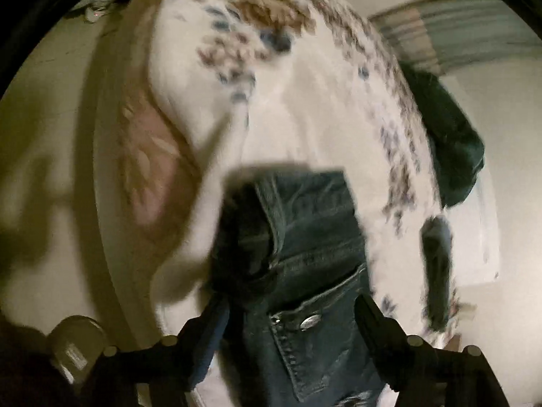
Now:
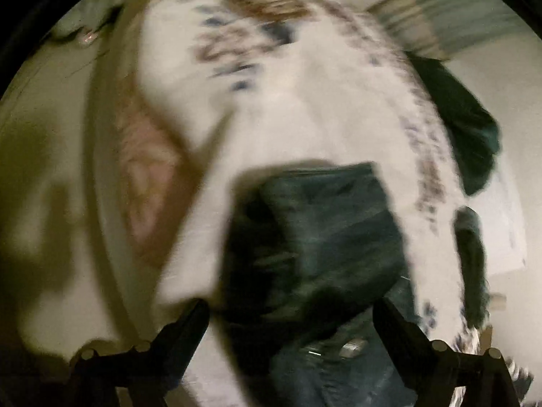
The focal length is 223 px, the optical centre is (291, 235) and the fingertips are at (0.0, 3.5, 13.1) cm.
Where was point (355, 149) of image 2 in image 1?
[332, 155]
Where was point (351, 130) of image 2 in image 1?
[331, 138]
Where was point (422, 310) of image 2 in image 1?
[381, 303]
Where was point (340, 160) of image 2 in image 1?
[317, 164]
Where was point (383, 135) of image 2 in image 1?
[359, 144]
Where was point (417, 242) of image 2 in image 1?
[381, 242]
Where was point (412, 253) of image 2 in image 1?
[374, 251]
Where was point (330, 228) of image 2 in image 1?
[300, 220]
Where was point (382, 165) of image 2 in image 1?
[354, 171]
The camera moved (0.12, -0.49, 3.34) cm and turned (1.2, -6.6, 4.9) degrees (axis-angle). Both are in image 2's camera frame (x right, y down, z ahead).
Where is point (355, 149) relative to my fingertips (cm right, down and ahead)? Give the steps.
In image 1: (332, 155)
Lens distortion: small
Corrected for the turn = (332, 155) rotated by (-1.2, 6.6, -4.9) degrees = (352, 154)
Shift in y = 154 − 149 = 5 px, too small to triangulate
Depth ≈ 23.3 cm
Right of the camera ≈ 7.3 cm
Down from the camera ≈ -9.8 cm
From the fingertips = (right, down, depth) − fingertips = (7.3, -9.8, 23.3) − (0.0, 3.5, 13.1) = (7.3, -13.3, 10.2) cm
Between the fingers? no
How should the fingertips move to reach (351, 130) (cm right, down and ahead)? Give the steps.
In image 1: (331, 138)
Lens distortion: too large to triangulate
Depth ≈ 23.4 cm
Right of the camera ≈ 7.1 cm
Down from the camera ≈ -12.2 cm
From the fingertips = (right, down, depth) − fingertips = (7.1, -12.2, 23.4) − (0.0, 3.5, 13.1) = (7.1, -15.7, 10.3) cm
Between the fingers? no
